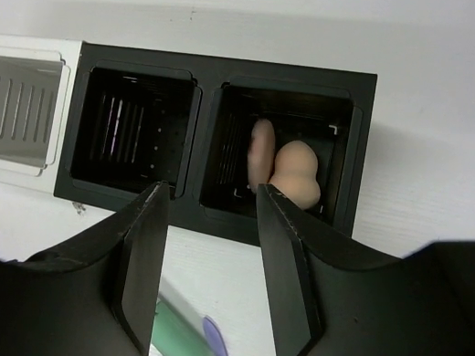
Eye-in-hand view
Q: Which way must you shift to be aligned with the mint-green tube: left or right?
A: left
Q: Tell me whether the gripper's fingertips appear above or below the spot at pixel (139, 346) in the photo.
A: above
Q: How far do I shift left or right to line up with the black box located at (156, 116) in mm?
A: 53 millimeters left
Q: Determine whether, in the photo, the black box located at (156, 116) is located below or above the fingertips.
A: above
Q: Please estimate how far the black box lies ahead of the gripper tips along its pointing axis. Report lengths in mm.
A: 157 millimeters
